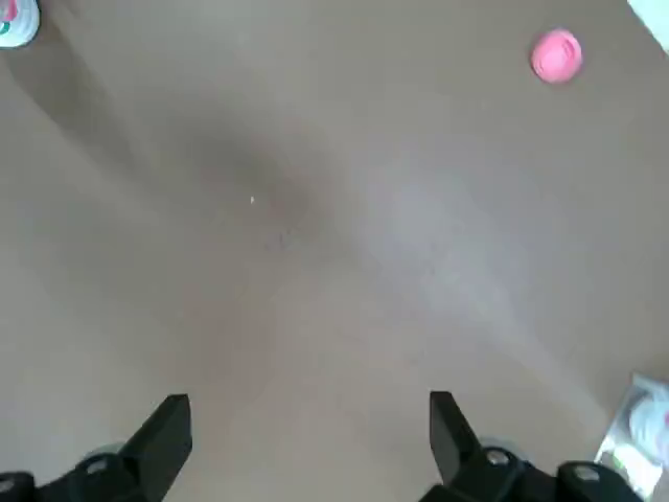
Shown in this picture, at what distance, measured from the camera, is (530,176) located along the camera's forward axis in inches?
15.92

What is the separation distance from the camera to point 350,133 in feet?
1.317

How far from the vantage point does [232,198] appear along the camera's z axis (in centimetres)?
41.5

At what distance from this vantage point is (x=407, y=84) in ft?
1.287

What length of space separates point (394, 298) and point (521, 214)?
0.508 ft

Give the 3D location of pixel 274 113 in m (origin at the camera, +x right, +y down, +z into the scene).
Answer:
(-0.061, -0.138, 0.400)

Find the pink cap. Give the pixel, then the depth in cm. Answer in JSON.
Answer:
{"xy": [555, 54], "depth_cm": 38.0}

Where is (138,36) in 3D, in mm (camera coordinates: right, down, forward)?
(-192, -211, 390)

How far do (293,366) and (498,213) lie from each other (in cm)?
27.1

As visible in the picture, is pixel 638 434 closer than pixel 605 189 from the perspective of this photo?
No

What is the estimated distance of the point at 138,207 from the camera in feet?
1.373

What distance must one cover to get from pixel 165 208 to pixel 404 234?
0.248 metres

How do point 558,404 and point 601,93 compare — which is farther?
point 558,404

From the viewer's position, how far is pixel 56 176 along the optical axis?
41.5 cm

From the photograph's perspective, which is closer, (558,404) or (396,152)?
(396,152)

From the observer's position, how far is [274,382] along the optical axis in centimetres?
44.9

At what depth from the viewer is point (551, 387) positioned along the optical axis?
442mm

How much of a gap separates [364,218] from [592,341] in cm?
28.0
